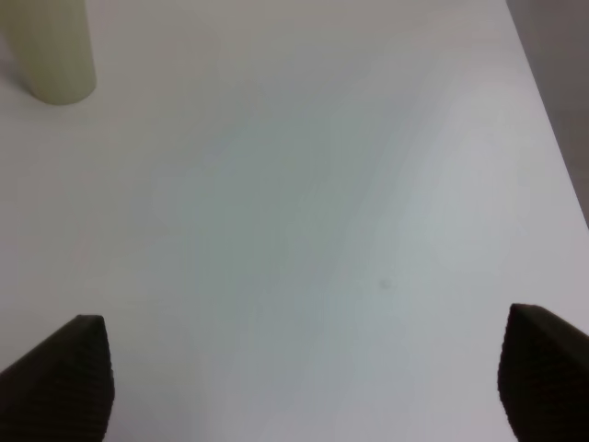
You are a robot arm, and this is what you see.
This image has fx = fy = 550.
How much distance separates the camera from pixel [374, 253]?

around 0.428 meters

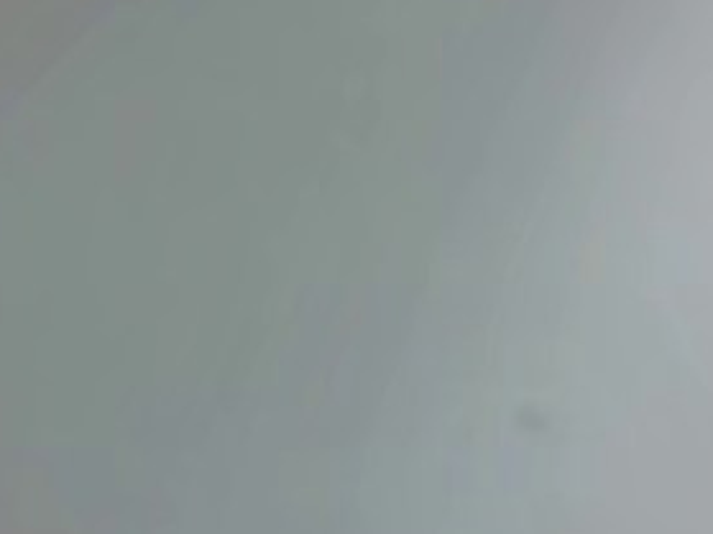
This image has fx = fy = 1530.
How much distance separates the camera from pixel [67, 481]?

around 0.383 meters

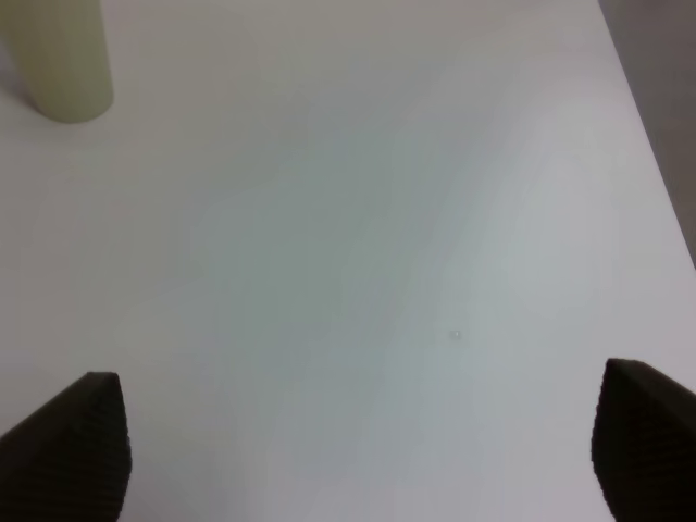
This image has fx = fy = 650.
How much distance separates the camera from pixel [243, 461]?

around 0.350 meters

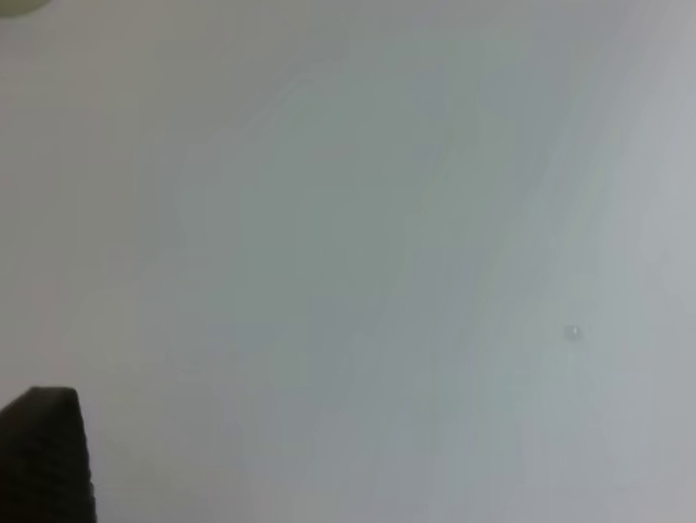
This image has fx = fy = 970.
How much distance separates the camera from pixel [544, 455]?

around 0.376 meters

